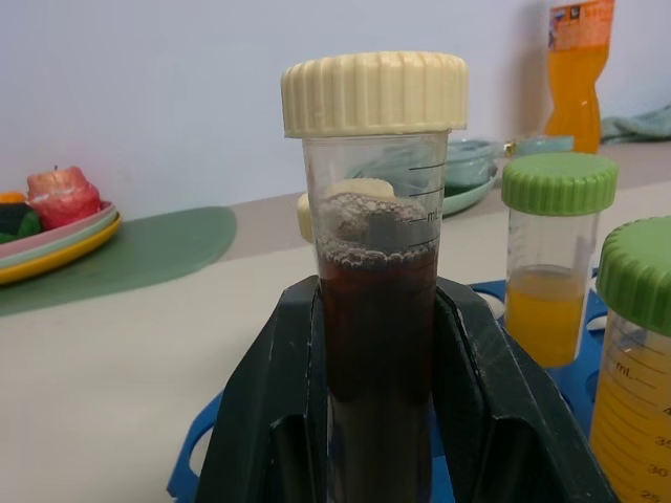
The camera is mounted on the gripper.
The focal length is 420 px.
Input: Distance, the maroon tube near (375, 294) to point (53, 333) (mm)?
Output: 334
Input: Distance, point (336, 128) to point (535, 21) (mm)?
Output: 567
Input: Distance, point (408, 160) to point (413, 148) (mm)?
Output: 2
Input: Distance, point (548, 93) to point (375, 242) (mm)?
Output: 581
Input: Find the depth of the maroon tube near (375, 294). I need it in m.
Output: 0.074
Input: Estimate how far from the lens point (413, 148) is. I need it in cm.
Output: 6.9
